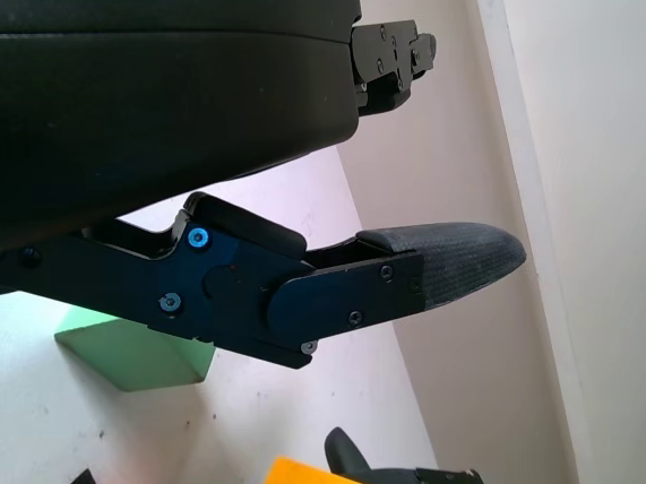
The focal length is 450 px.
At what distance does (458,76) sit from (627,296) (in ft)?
1.235

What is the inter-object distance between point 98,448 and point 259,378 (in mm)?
136

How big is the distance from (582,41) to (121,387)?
58.5 cm

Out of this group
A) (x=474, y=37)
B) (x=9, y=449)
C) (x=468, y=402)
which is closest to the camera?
(x=9, y=449)

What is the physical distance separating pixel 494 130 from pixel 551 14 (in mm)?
142

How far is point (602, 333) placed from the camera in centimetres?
62.4

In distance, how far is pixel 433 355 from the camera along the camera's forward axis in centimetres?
66.7

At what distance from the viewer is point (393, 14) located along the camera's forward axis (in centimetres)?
52.7

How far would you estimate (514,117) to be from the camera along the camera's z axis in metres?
0.532

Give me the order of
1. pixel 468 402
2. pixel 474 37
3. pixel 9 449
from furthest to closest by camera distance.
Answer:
pixel 468 402, pixel 474 37, pixel 9 449

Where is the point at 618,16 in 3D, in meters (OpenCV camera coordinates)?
(0.336, -0.257, 0.498)

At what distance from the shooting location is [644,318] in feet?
1.993

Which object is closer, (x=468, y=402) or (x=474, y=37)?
(x=474, y=37)

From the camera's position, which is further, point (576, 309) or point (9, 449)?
point (576, 309)

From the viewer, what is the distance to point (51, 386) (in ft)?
0.540

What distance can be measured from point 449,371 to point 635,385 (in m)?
0.262

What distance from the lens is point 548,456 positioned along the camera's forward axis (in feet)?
2.286

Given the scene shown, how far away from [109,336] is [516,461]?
737 mm

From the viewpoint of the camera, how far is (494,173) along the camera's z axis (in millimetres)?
571

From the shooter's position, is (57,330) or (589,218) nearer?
(57,330)

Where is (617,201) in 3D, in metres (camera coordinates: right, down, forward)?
(0.375, -0.051, 0.563)

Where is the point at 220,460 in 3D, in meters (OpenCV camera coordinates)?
(-0.056, 0.120, 0.244)

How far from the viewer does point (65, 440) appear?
16.5 centimetres
